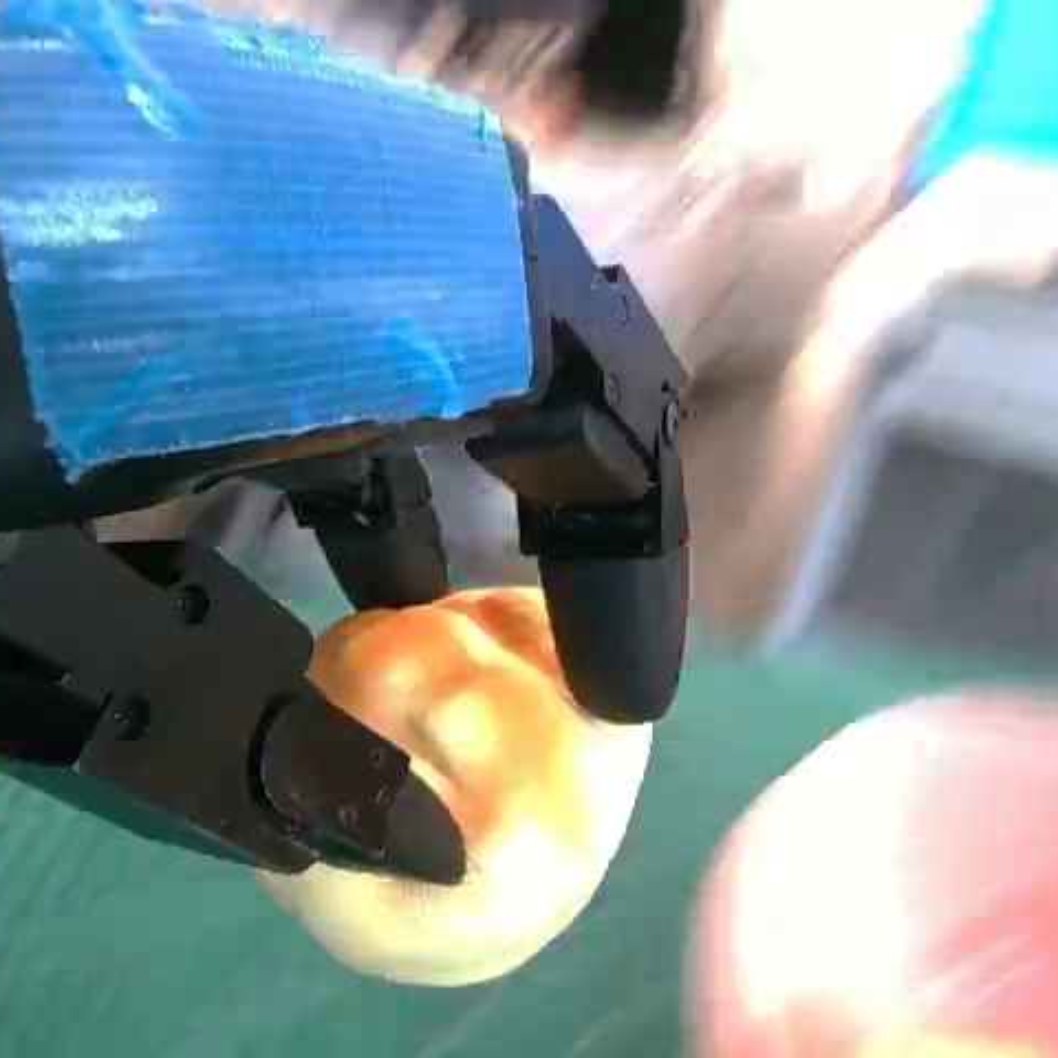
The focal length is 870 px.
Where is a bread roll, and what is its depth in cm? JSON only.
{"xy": [470, 814], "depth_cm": 12.7}
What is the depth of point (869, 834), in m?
0.236
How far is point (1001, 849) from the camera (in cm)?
24.8
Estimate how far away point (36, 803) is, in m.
0.277
